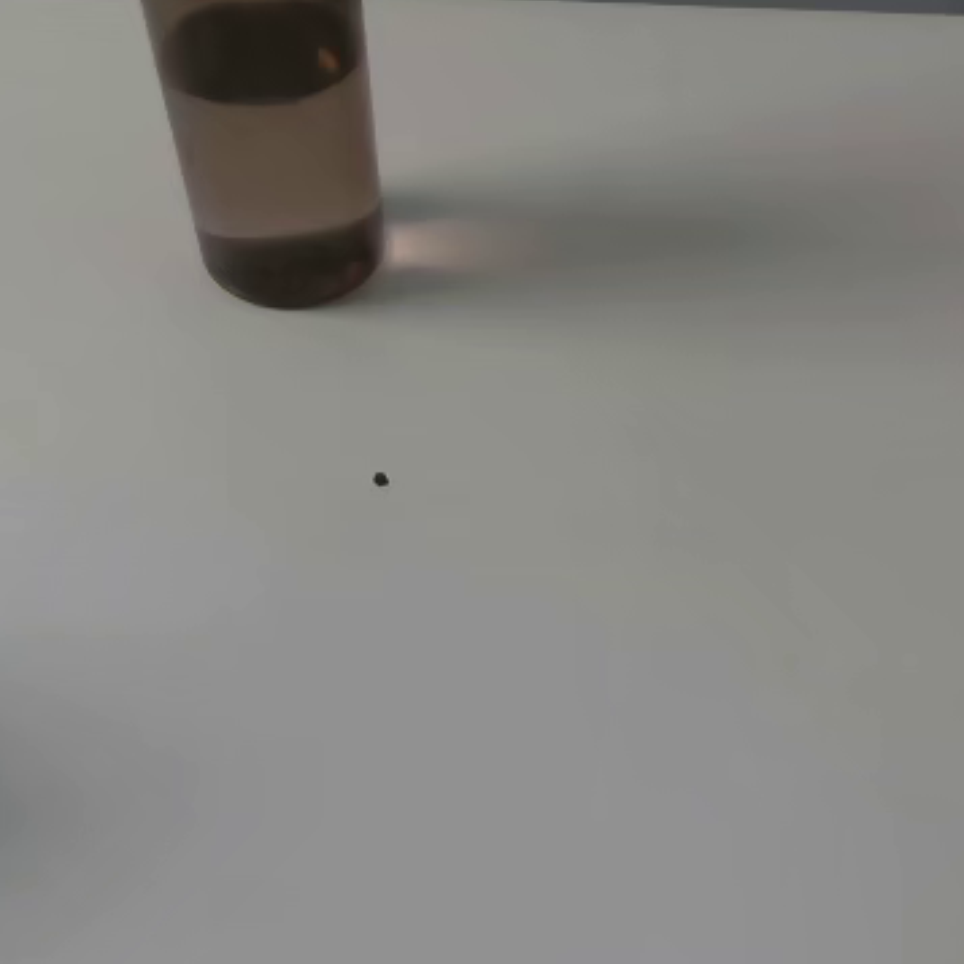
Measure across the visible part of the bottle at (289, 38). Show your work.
True size ≈ 5.8 cm
Opposite edges: (156, 51), (363, 32)
Size in pixels = √((363 - 156)² + (51 - 32)²) = 208 px
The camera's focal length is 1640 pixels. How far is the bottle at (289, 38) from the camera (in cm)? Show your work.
Depth = focal length · true size / size in pixels = 1640 · 5.8 / 208 = 45.7 cm
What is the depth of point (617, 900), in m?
0.381
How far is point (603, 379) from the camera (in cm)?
50.6
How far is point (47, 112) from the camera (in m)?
0.614
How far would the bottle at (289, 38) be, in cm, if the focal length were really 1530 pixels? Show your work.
Depth = focal length · true size / size in pixels = 1530 · 5.8 / 208 = 42.7 cm
